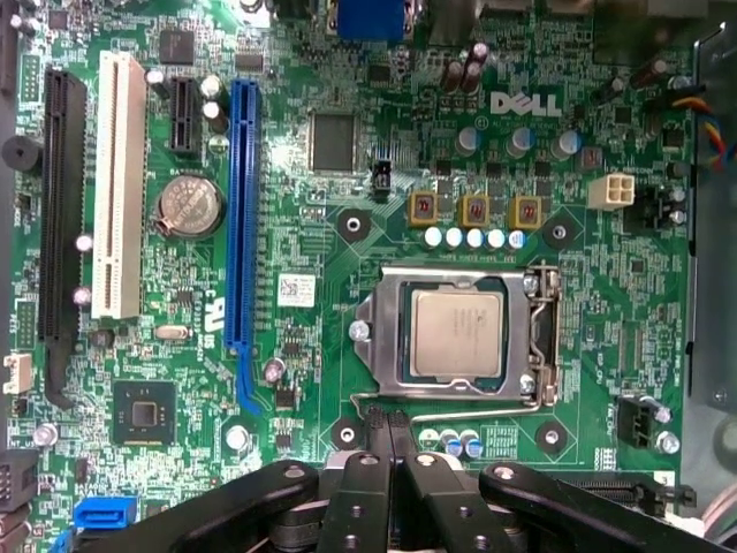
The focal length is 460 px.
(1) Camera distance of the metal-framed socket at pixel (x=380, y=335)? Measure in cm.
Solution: Roughly 16.1 cm from the viewpoint.
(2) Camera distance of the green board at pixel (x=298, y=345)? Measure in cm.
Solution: Roughly 16.3 cm from the viewpoint.
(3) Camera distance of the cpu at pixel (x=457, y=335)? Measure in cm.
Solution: Roughly 16.0 cm from the viewpoint.
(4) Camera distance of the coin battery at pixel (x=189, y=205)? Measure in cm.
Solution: Roughly 15.6 cm from the viewpoint.
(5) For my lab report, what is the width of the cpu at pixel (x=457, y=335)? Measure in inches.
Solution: roughly 1.2 in
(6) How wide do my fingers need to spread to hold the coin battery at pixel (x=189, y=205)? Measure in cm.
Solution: Best guess: 2.2 cm.
